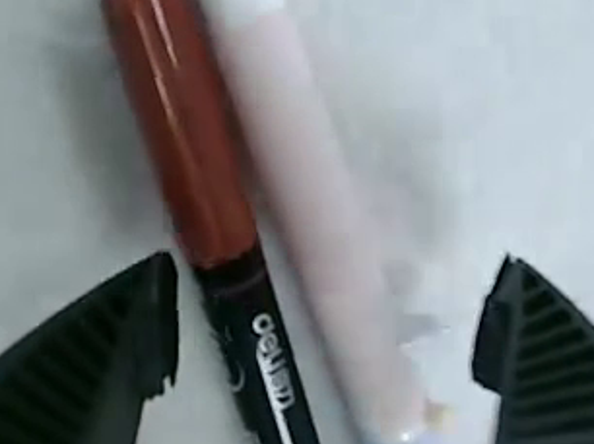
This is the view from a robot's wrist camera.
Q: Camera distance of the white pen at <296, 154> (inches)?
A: roughly 5.6 inches
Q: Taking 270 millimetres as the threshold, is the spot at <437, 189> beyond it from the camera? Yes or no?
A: no
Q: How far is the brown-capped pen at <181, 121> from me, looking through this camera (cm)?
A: roughly 13.3 centimetres
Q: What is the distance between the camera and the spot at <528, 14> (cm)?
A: roughly 14.0 centimetres
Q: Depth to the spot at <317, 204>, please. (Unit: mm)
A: roughly 143 millimetres
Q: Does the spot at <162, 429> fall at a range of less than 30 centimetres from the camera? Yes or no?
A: yes
